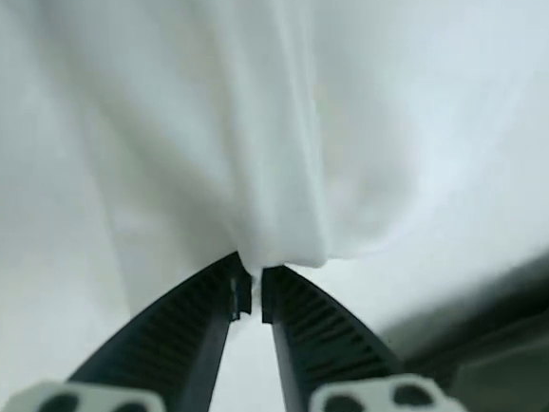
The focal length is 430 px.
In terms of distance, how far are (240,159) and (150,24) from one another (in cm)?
4.4

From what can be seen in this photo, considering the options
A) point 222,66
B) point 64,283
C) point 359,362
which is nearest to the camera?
point 359,362

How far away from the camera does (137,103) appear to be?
122 mm

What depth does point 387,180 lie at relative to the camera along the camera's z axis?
13.5 centimetres

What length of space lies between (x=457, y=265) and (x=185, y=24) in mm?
116

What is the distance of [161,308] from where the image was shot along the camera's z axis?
0.342 feet

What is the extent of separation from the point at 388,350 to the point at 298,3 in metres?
0.090

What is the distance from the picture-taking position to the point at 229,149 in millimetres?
128

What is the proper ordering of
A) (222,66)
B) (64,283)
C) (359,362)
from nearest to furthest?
(359,362)
(222,66)
(64,283)

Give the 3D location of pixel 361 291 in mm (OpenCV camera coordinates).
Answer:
(30, 30, 150)

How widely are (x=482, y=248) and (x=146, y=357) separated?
114 mm

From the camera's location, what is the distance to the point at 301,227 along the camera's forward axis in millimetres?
137

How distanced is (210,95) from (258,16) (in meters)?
0.025

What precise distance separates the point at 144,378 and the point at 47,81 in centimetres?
8.5

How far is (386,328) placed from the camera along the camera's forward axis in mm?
156

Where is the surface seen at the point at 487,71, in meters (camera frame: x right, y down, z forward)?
(0.062, -0.039, 0.124)

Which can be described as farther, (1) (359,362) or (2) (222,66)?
(2) (222,66)

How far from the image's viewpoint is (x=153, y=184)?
0.132m

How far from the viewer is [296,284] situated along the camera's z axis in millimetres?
119

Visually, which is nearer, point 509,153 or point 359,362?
point 359,362

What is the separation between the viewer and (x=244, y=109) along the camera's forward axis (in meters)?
0.124

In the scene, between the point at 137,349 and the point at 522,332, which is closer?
the point at 137,349

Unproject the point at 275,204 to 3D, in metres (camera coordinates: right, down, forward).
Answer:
(0.000, 0.000, 0.135)
